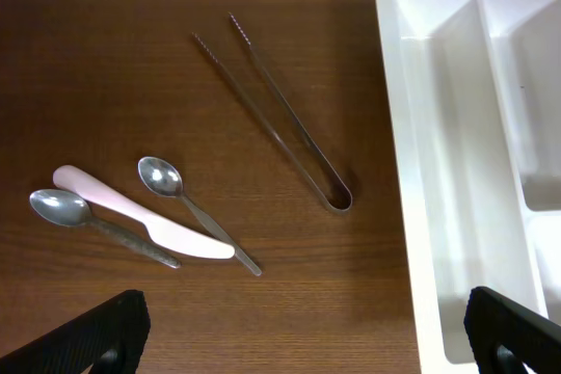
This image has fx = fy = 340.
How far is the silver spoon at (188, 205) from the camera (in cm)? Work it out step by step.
Physical size ~ 14.0 cm
Edges: (141, 158), (259, 275)
Apparent size = sqrt((259 - 141)**2 + (275 - 158)**2) = 166 px
Distance = focal length * physical size / apparent size = 340 * 14.0 / 166 = 28.7 cm
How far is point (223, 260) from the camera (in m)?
0.286
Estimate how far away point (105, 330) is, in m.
0.076
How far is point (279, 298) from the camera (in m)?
0.281
